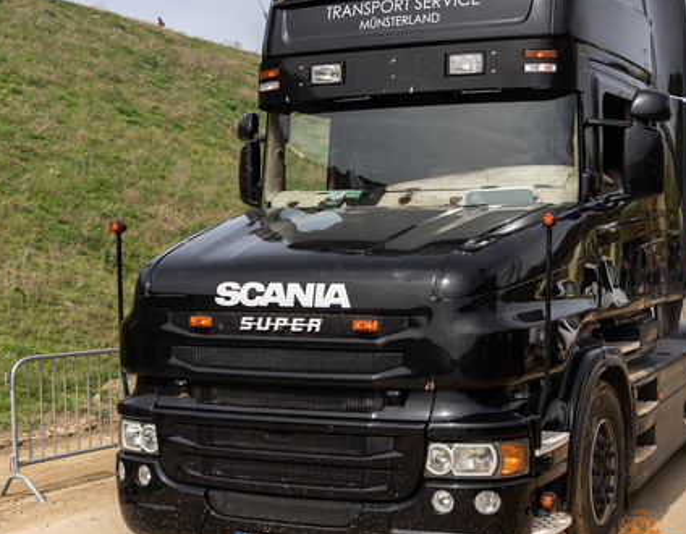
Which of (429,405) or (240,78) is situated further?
(240,78)

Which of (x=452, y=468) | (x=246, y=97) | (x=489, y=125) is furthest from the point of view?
(x=246, y=97)

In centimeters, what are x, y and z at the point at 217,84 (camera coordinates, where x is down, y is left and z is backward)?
(-730, 502, -3580)

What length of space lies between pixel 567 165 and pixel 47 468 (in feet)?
18.4

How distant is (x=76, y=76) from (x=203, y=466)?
26.2 metres

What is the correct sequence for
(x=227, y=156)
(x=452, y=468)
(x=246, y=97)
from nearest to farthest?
(x=452, y=468) → (x=227, y=156) → (x=246, y=97)

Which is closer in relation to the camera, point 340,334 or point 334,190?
point 340,334

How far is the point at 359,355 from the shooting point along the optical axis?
4.25 meters

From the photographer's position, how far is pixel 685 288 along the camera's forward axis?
26.1ft

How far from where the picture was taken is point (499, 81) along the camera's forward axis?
5.35 meters

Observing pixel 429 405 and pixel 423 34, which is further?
pixel 423 34

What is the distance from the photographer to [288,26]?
6064mm

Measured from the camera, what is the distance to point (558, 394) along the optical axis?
461cm

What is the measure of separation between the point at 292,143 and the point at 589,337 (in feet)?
7.75

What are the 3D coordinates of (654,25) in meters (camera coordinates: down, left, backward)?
(-2.02, -2.61, -7.33)

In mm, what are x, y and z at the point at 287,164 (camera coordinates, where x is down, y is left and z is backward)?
(-700, 379, -6078)

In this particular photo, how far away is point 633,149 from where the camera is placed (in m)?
5.34

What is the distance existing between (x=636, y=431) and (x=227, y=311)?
9.25 ft

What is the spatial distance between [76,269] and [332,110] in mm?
10830

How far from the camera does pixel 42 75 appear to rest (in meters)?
26.9

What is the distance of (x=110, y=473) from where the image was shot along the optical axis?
315 inches

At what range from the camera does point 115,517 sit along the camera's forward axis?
253 inches

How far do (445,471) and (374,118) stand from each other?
2.47 meters
